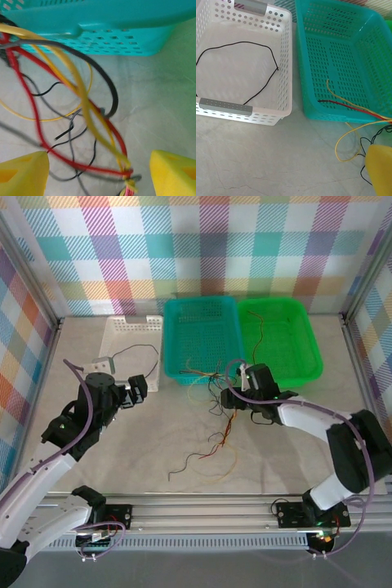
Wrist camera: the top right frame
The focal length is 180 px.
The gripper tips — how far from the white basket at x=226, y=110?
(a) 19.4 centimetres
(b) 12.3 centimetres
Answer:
(a) 19.4 centimetres
